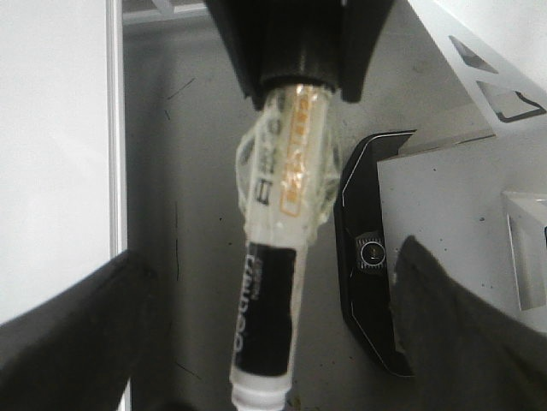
Find the depth of point (261, 250). -> Approximately 9.3 cm.
What's the spatial distance between point (262, 396) and point (173, 398)? -> Approximately 109.6 cm.
How far is point (421, 68) from me, looking through this camera? -> Approximately 108.0 cm.
Which of these is closer to the viewer: point (262, 396) or point (161, 107)? -> Point (262, 396).
Out of point (340, 213) and point (287, 232), which one is the farther away? -> Point (340, 213).
How far does point (173, 398) lie from the point of view of this shot? -> Approximately 104.2 cm.
